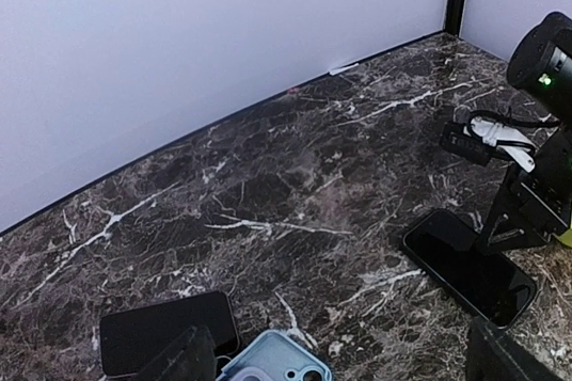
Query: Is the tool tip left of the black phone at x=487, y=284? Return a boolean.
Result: true
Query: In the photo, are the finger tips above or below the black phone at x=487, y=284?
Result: below
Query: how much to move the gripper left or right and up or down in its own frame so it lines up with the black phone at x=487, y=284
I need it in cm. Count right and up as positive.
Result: (15.4, -17.1)
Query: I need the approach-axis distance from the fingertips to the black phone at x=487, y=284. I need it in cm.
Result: 19.1
